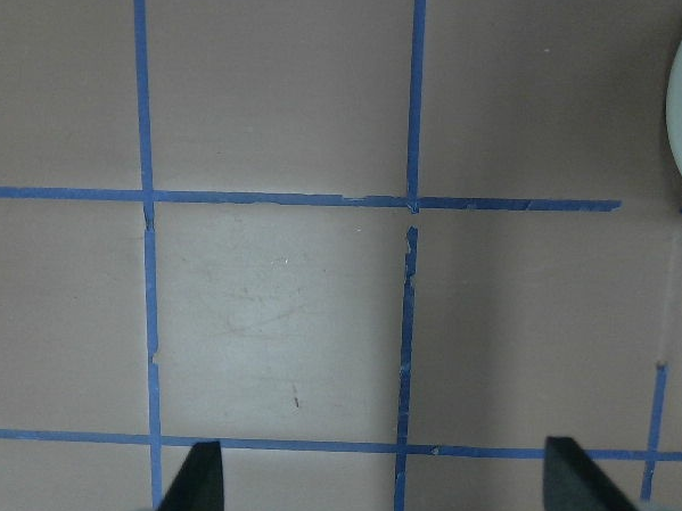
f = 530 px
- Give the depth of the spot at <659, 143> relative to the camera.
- 0.463 m.
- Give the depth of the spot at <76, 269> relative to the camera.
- 0.493 m.
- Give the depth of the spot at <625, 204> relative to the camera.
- 0.472 m.
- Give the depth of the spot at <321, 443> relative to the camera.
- 0.514 m.
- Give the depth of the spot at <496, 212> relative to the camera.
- 0.475 m.
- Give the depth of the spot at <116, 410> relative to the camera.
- 0.515 m.
